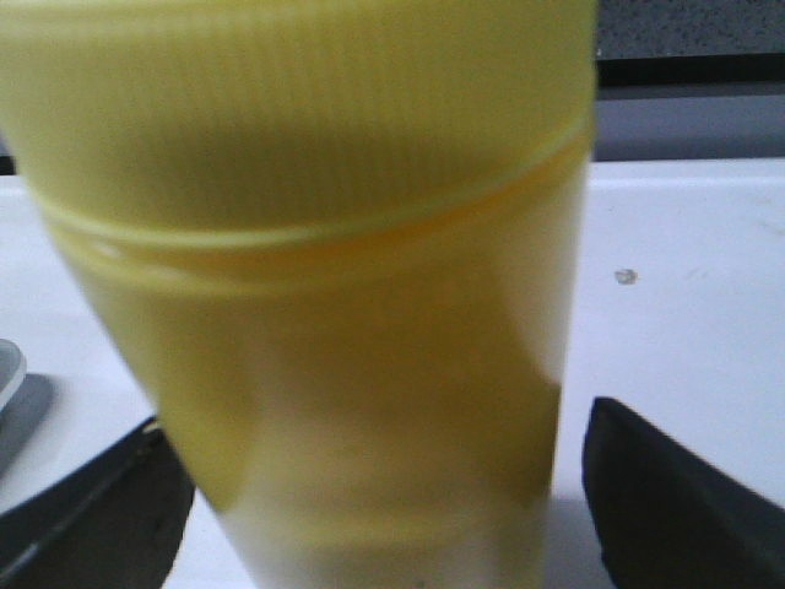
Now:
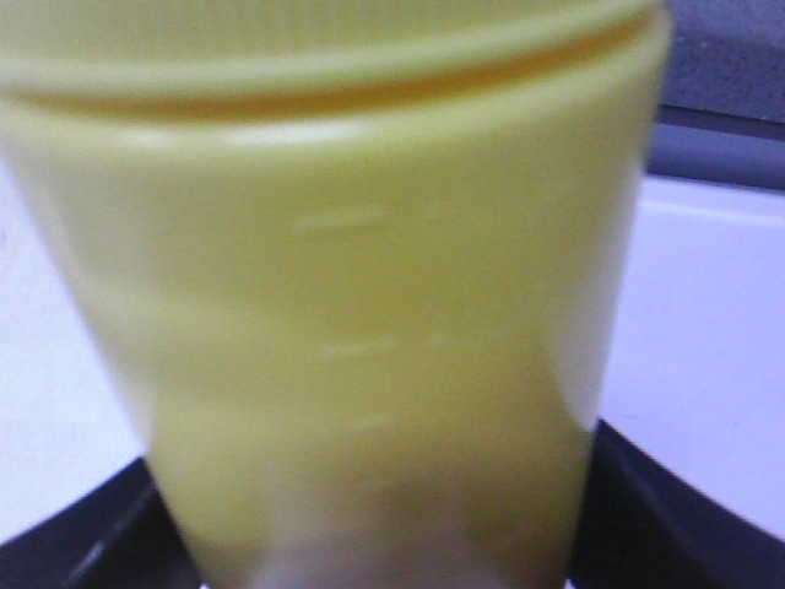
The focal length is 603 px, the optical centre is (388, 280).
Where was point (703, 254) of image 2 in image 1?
out of view
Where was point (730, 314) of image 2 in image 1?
out of view
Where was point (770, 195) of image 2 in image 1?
out of view
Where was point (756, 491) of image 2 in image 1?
out of view
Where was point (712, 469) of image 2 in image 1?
out of view
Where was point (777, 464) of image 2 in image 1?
out of view
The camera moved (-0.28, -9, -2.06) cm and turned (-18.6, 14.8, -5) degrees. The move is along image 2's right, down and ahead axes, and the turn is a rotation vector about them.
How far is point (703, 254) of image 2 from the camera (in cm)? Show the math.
Same point in image 1: out of view, so can't triangulate
Estimated depth ≈ 31.9 cm
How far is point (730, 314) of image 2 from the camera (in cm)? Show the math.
Same point in image 1: out of view, so can't triangulate
Estimated depth ≈ 30.1 cm
